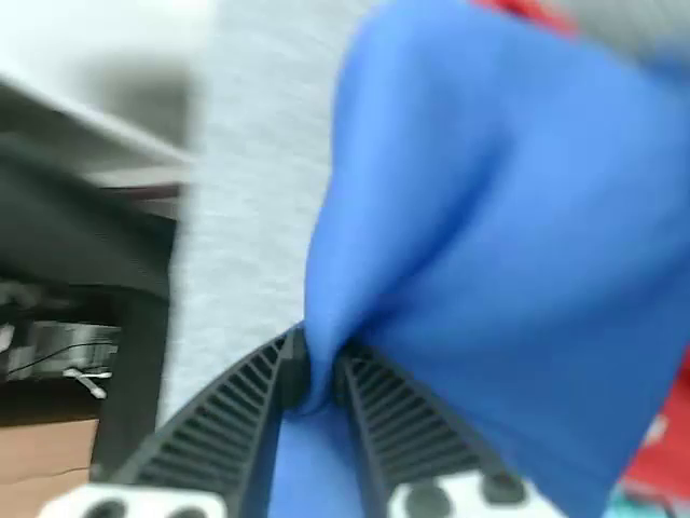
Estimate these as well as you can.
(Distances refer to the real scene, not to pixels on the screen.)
Q1. Length of the straight line joining point [481, 490] and point [203, 463]? Roughly is fine.
A1. It comes to 5 centimeters.

Q2. Out of point [232, 395] and point [481, 490], which one is the farther away?
A2. Point [232, 395] is further.

Q3. what is distance of point [240, 469] to the camera
Roughly is fine.
A3. The camera is 8 centimeters from point [240, 469].

